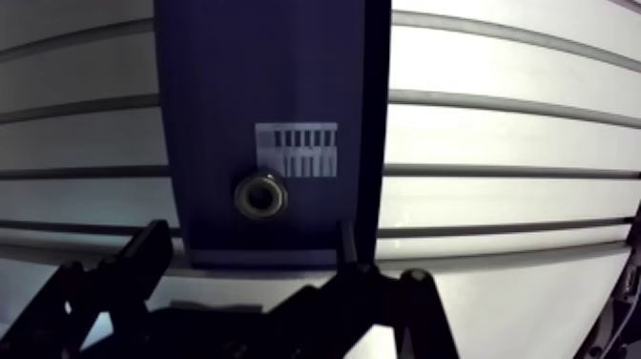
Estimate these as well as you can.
Question: Tell me the distance from the viewpoint to the spot at pixel (x=141, y=186). Report lengths in cm.
Answer: 24.3cm

Question: What's the range from the camera to the spot at pixel (x=408, y=245)? Report lengths in cm.
Answer: 27.1cm

Question: does the spot at pixel (x=268, y=100) sit further than 10cm away from the lens
Answer: Yes

